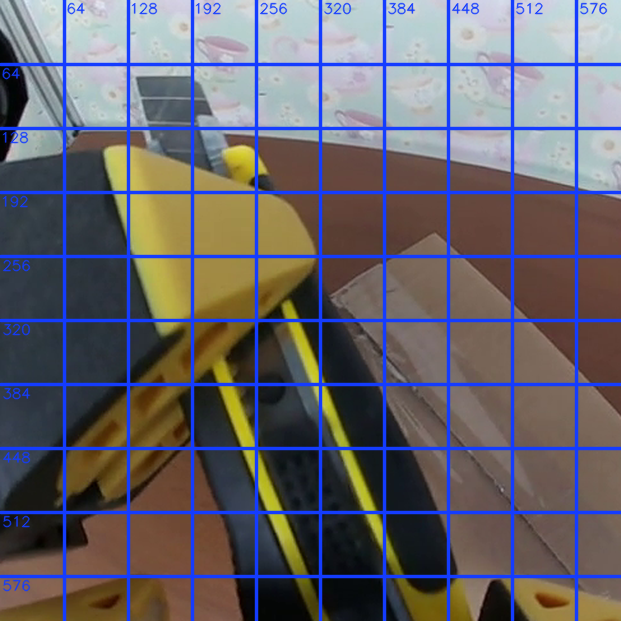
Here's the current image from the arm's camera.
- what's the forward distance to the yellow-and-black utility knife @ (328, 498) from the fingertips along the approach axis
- 0.6 centimeters
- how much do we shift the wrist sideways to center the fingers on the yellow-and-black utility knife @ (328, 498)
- left by 0.4 centimeters
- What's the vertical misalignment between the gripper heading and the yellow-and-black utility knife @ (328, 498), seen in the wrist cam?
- up by 2.1 centimeters
